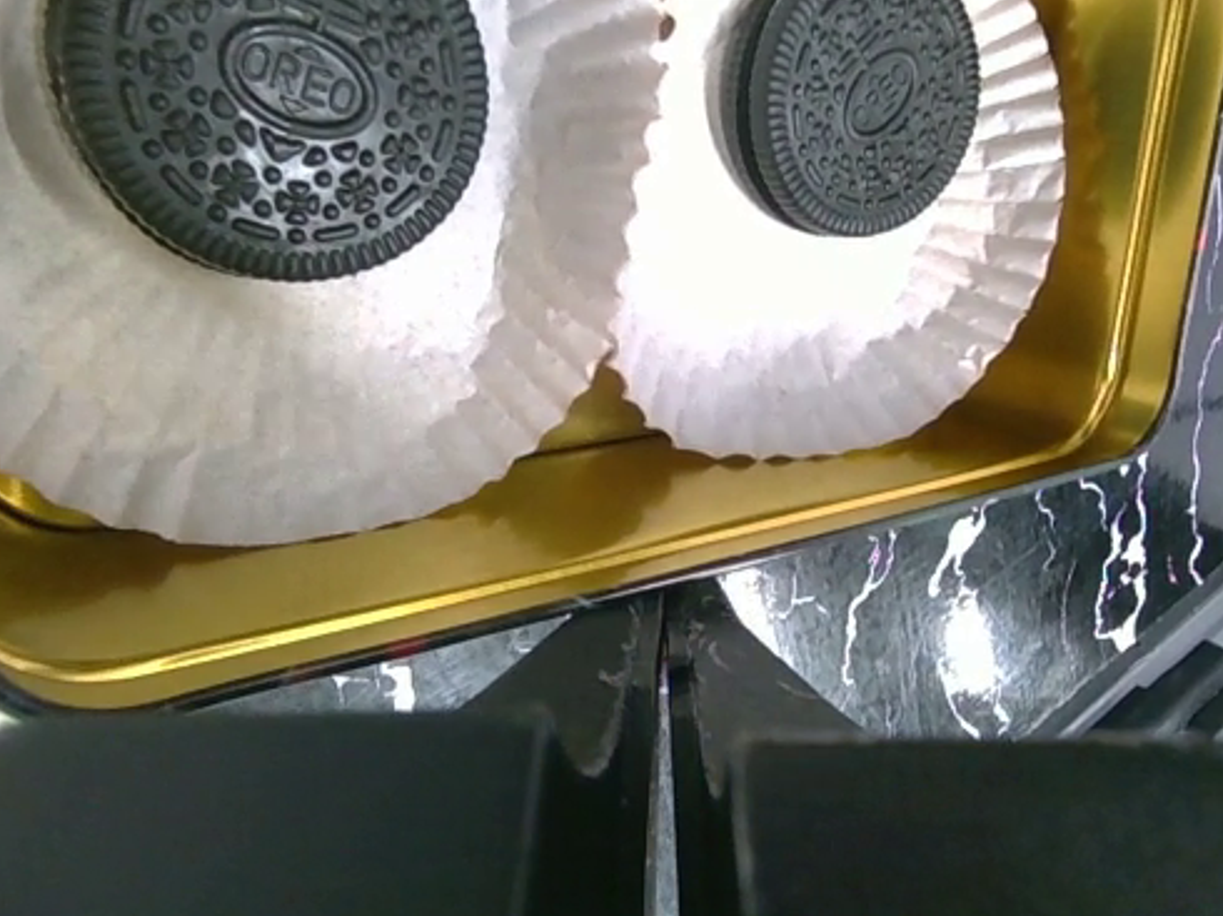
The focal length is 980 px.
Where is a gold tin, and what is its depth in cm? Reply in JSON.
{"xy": [1059, 390], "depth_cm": 16.6}
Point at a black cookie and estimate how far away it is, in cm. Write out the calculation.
Position in the image: (265, 53)
Opposite edges: (48, 68), (485, 68)
Size in the image = 485 - 48 = 437 px
Physical size ~ 4.3 cm
Depth = focal length * physical size / size in the image = 980 * 4.3 / 437 = 9.6 cm
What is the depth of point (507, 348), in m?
0.125
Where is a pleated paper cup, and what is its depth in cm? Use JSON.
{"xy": [170, 398], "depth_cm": 10.7}
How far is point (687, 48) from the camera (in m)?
0.127
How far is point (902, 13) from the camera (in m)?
0.136
